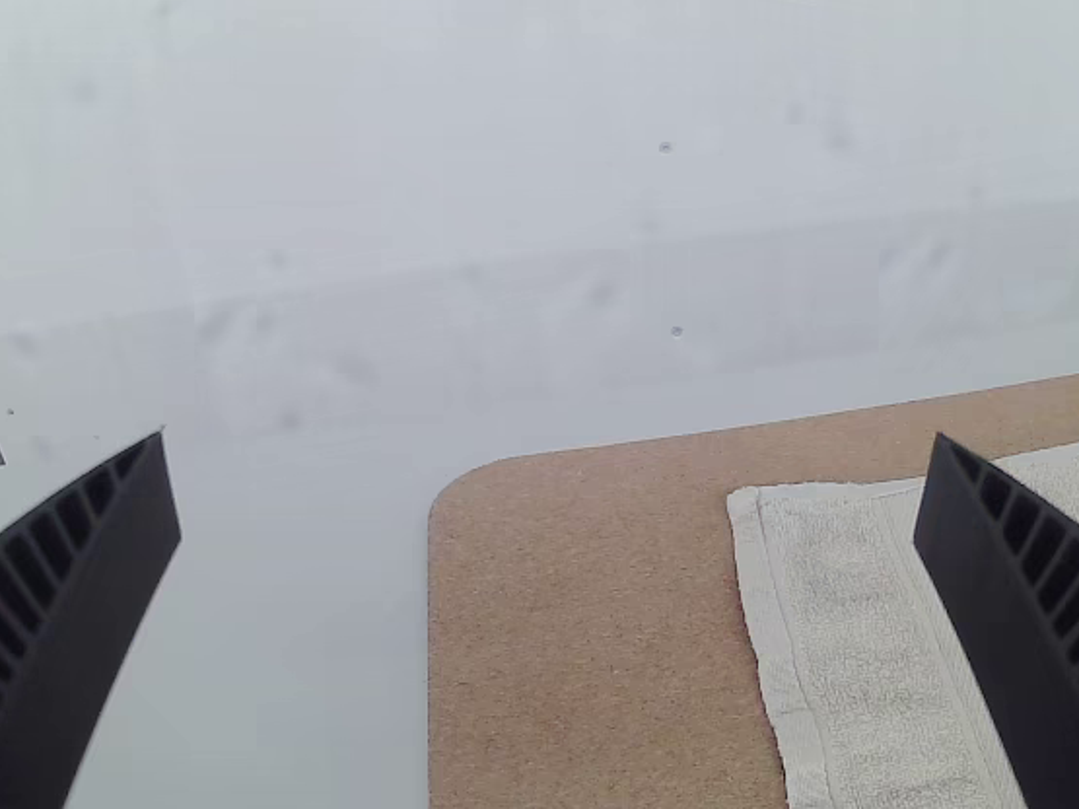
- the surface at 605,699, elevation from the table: 0.00 metres
